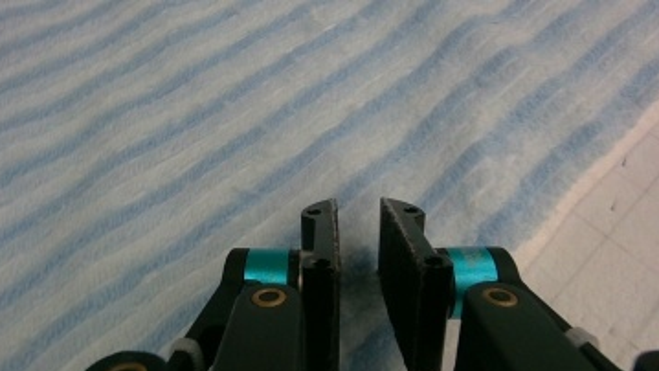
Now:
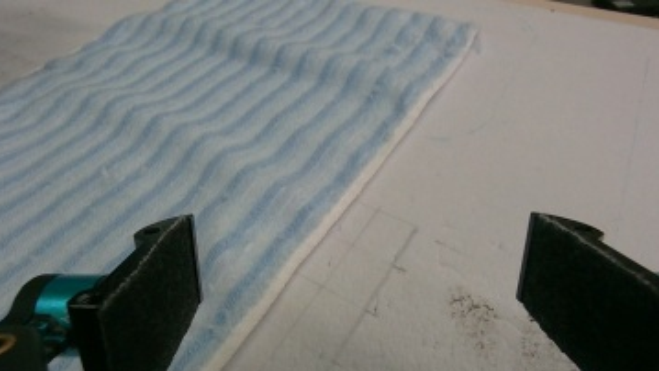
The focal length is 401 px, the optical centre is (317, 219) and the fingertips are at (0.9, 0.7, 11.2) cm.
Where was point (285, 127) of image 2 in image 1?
[546, 6]
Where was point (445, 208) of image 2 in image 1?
out of view
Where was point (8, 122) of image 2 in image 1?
out of view
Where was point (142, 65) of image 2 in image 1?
out of view
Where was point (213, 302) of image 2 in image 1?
[474, 220]
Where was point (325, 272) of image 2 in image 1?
[609, 218]
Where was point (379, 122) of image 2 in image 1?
out of view
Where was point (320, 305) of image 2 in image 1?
[605, 262]
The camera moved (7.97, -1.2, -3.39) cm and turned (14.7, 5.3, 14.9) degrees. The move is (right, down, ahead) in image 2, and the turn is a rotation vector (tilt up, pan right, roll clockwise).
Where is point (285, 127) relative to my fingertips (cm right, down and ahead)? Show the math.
In image 1: (546, 6)
Lens distortion: small
Without the rotation = (546, 6) rotated by (-14.7, -5.3, -14.9) degrees = (438, 90)
Shift in x = 438 - 285 = 153 px
Pixels from centre = 438 - 317 = 121 px
Depth = (focal length * move right - pixels from centre * move ahead) / shift = (401 * 7.97 - 121 * (-3.39)) / 153 = (3195.97 - (-410.19)) / 153 = 3606.16 / 153 = 23.6 cm
Right of the camera = (x - centre x) * depth / focal length = (285 - 317) * 23.6 / 401 = -1.9 cm
Down from the camera = (y - centre y) * depth / focal length = (127 - 219) * 23.6 / 401 = -5.4 cm
Offset = (right, down, depth) - fingertips = (-1.9, -5.4, 23.6) - (0.9, 0.7, 11.2) = (-2.8, -6.1, 12.4) cm
Between the fingers? no
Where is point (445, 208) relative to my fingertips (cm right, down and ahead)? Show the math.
In image 1: out of view, so can't triangulate
Depth: about 18.6 cm
Right of the camera = (x - centre x) * depth / focal length = (445 - 317) * 18.6 / 401 = 5.9 cm
Down from the camera = (y - centre y) * depth / focal length = (208 - 219) * 18.6 / 401 = -0.5 cm
Offset = (right, down, depth) - fingertips = (5.9, -0.5, 18.6) - (0.9, 0.7, 11.2) = (5.0, -1.2, 7.4) cm
Between the fingers? no
